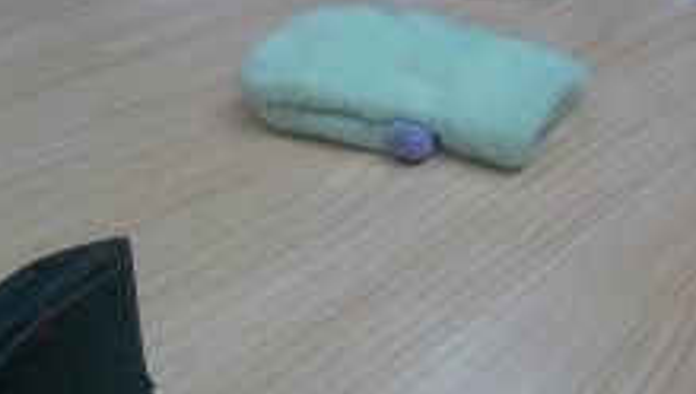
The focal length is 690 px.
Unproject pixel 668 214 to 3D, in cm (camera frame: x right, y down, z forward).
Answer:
(9.5, 0.5, 19.6)

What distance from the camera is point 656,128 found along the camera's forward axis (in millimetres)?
235

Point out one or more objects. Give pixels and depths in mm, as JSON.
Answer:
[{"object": "green mitten", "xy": [408, 87], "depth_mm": 236}]

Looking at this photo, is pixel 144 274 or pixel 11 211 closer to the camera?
pixel 144 274

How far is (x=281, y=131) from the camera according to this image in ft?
0.83

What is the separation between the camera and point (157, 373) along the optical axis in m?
0.17

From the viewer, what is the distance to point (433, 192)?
0.708ft

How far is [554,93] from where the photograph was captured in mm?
228

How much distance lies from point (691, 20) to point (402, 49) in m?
0.15

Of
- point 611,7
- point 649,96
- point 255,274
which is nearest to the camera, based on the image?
point 255,274

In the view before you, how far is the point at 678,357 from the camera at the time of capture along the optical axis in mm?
153

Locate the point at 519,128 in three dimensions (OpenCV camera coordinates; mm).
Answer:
(55, -21, 217)

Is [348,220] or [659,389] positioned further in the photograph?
[348,220]

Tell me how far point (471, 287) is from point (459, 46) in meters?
0.11

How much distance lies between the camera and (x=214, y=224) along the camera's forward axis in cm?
21.2

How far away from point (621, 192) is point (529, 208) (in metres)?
0.03

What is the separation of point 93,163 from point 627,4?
0.25m

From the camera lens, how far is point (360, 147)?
24.0cm
